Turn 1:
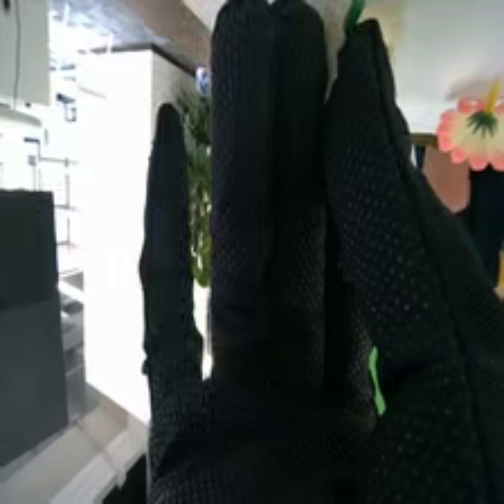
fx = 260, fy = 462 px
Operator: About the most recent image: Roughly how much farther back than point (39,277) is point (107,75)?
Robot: Roughly 2.00 meters.
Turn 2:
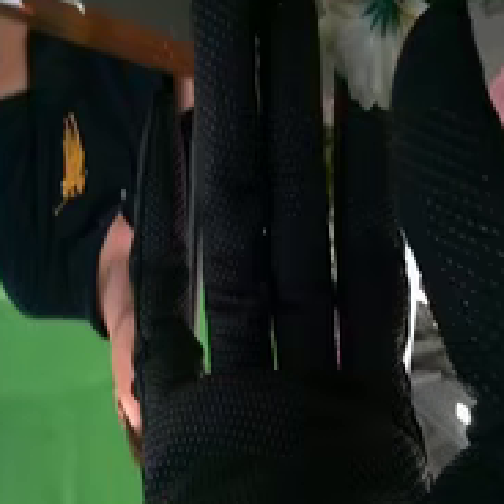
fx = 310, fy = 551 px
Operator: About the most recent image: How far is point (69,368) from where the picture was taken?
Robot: Roughly 1.24 meters.
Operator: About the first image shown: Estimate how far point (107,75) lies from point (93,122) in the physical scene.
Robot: About 0.33 meters apart.
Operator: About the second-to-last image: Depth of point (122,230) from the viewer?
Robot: Estimated at 2.66 meters.
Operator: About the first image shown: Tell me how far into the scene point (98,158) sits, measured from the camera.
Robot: The depth is 2.70 meters.
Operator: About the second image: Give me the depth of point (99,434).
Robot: Depth: 1.34 meters.
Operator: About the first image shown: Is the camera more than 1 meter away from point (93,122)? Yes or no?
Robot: Yes
